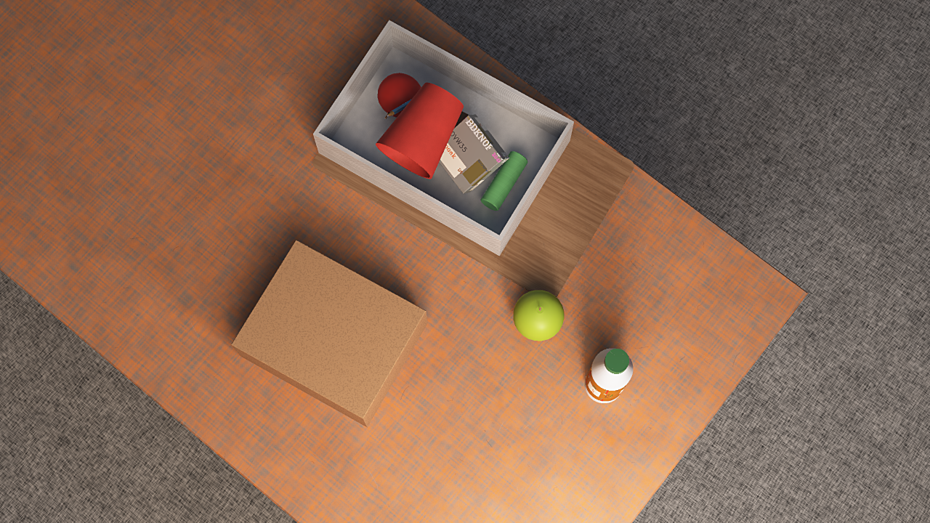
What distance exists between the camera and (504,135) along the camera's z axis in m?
1.897

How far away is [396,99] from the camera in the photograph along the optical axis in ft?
6.061

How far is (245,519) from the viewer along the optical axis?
235.0cm

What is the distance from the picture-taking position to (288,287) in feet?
5.776

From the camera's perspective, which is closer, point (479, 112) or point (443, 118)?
point (443, 118)

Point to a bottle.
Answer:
(608, 375)

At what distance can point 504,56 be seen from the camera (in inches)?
102.00

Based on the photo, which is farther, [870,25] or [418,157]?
[870,25]

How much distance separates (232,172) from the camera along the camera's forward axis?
74.24 inches

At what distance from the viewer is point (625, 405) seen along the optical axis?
1796 millimetres

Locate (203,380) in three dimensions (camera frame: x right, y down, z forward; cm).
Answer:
(-35.7, 16.3, 180.5)

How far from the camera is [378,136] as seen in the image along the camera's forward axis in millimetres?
1896

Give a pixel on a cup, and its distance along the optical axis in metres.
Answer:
(422, 130), 1.758 metres

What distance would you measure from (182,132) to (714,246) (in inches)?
30.55

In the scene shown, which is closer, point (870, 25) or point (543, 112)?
point (543, 112)

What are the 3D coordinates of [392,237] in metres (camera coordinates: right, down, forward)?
(-0.102, -0.033, 1.860)

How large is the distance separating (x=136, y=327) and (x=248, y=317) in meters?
0.184

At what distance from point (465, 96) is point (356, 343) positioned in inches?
16.23

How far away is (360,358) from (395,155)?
293 millimetres
